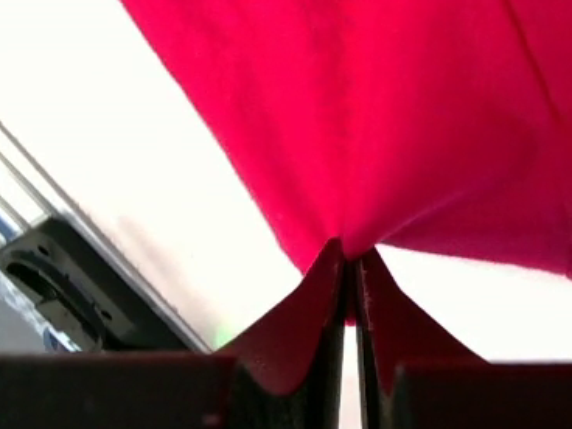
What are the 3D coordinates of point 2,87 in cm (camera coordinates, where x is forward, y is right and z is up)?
(23.0, -10.2, 4.6)

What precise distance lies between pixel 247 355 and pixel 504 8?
0.295ft

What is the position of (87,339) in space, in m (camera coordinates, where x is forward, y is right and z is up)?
(0.307, -0.093, -0.059)

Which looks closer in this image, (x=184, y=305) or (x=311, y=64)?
(x=311, y=64)

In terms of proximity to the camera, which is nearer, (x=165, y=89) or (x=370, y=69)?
(x=370, y=69)

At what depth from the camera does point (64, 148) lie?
236 mm

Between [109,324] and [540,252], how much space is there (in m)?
0.218

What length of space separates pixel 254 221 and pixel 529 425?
177mm

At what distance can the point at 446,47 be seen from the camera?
0.133m

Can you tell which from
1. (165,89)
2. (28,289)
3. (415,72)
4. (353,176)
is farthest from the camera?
(28,289)

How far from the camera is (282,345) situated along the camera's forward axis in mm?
86

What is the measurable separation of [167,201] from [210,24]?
0.269 feet

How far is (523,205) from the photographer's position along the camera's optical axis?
0.484 ft

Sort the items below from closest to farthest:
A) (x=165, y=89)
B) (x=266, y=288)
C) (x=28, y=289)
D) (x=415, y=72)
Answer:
(x=415, y=72), (x=165, y=89), (x=266, y=288), (x=28, y=289)

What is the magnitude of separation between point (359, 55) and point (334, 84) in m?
0.011

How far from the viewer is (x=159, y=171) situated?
8.47 inches

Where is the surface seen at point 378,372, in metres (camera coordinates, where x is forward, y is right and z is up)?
(0.073, 0.011, -0.019)

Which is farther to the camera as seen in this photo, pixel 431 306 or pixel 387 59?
pixel 431 306

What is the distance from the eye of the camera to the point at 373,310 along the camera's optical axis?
98 millimetres

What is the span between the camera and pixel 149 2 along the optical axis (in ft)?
0.541

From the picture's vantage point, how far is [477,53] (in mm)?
131

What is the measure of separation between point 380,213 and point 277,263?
2.60 inches

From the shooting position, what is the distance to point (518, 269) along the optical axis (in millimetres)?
161
